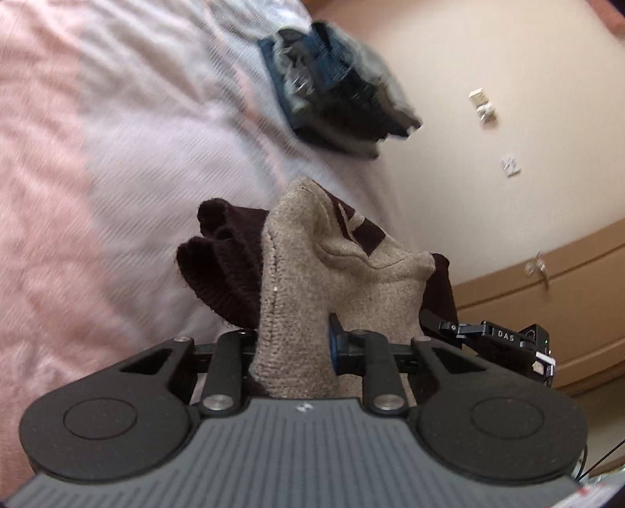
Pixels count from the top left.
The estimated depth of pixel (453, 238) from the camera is one hundred thirty-nine centimetres.
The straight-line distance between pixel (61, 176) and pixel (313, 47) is forty-nine centimetres.
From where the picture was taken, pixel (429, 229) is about one hundred forty-seven centimetres away.
